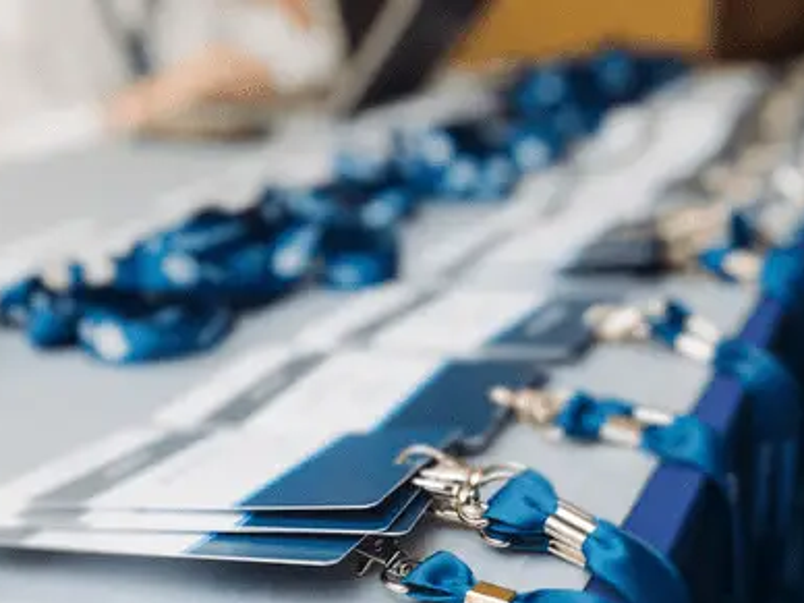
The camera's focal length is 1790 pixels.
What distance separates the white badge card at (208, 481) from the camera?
It's roughly 44.3 cm from the lens.
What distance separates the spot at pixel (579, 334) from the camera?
It's roughly 56.6 cm from the lens.
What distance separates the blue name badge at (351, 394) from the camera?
It's roughly 51.9 cm from the lens.
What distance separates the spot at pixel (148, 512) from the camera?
It's roughly 43.2 cm from the lens.
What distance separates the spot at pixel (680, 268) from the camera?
It's roughly 65.5 cm from the lens.
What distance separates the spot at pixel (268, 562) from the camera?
It's roughly 41.1 cm from the lens.
